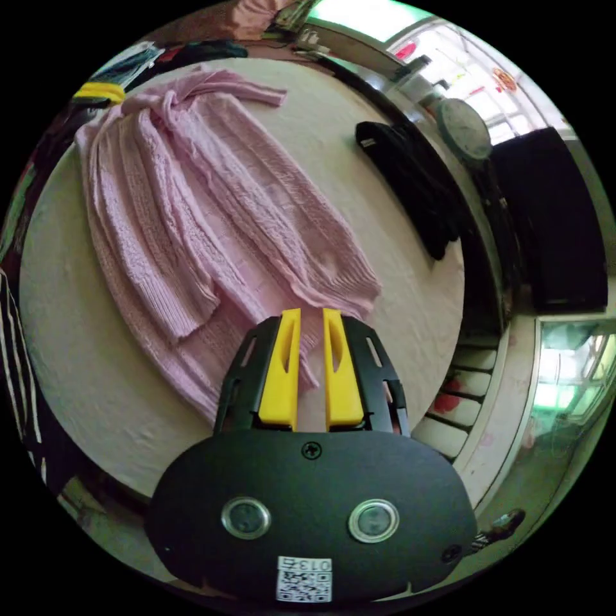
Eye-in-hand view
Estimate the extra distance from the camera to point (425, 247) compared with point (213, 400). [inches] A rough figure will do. 6
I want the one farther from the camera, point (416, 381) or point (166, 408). point (416, 381)
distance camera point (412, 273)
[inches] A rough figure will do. 11
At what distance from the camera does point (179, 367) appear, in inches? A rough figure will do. 5
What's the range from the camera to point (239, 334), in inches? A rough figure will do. 6
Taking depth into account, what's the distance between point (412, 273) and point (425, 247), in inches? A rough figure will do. 3
